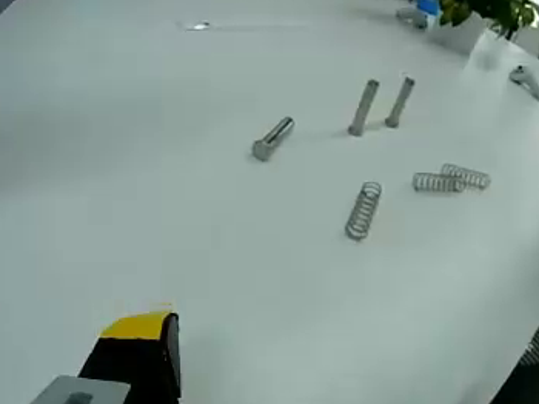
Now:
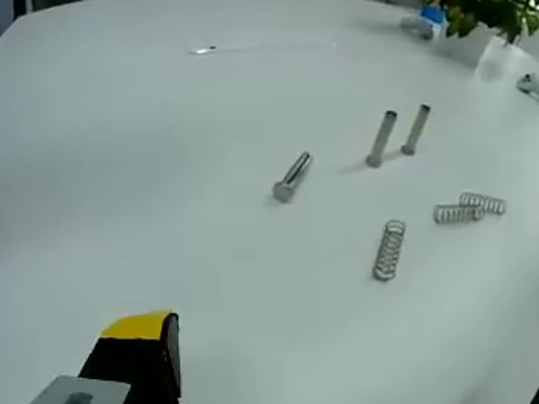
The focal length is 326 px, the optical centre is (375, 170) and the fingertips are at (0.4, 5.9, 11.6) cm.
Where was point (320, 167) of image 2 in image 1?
[301, 132]
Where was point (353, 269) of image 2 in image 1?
[326, 225]
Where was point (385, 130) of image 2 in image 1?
[367, 99]
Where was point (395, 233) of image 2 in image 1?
[370, 194]
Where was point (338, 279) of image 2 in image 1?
[310, 235]
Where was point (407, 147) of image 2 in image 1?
[390, 119]
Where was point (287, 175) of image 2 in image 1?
[267, 135]
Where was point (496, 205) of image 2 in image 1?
[478, 179]
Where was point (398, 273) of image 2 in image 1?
[371, 233]
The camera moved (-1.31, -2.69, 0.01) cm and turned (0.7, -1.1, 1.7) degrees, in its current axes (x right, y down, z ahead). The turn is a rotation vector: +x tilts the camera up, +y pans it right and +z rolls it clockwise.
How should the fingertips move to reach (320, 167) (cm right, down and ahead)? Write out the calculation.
Match in image 1: (301, 132)
Lens distortion: small
Without the rotation = (301, 132) rotated by (-0.7, 1.1, -1.7) degrees = (307, 138)
Shift in y = 138 - 167 = -29 px
Pixels from centre = 138 - 170 = -32 px
Depth = (focal length * move down - pixels from centre * move ahead) / shift = (326 * (-2.69) - (-32) * 0.01) / (-29) = (-876.94 - (-0.32)) / (-29) = -876.62 / (-29) = 30.2 cm
Right of the camera = (x - centre x) * depth / focal length = (320 - 375) * 30.2 / 326 = -5.1 cm
Down from the camera = (y - centre y) * depth / focal length = (167 - 170) * 30.2 / 326 = -0.3 cm
From the fingertips = (right, down, depth) - fingertips = (-5.1, -0.3, 30.2) - (0.4, 5.9, 11.6) = (-5.5, -6.2, 18.6) cm
Between the fingers? no
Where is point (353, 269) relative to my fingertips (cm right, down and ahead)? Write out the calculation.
Match in image 1: (326, 225)
Lens distortion: small
Without the rotation = (326, 225) rotated by (-0.7, 1.1, -1.7) degrees = (334, 230)
Shift in y = 230 - 269 = -39 px
Pixels from centre = 230 - 170 = 60 px
Depth = (focal length * move down - pixels from centre * move ahead) / shift = (326 * (-2.69) - 60 * 0.01) / (-39) = (-876.94 - 0.6) / (-39) = -877.54 / (-39) = 22.5 cm
Right of the camera ~ -1.6 cm
Down from the camera ~ 7.0 cm
From the fingertips = (right, down, depth) - fingertips = (-1.6, 7.0, 22.5) - (0.4, 5.9, 11.6) = (-2.0, 1.1, 10.9) cm
Between the fingers? no
